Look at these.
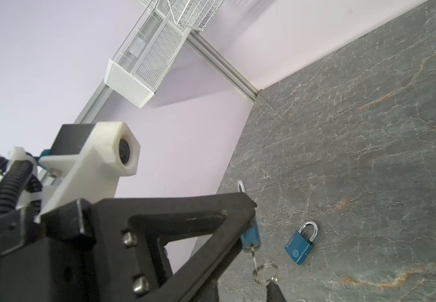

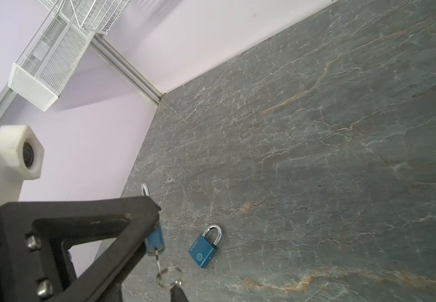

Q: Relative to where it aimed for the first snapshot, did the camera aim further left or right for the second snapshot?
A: Right
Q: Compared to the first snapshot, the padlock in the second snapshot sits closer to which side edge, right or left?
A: Left
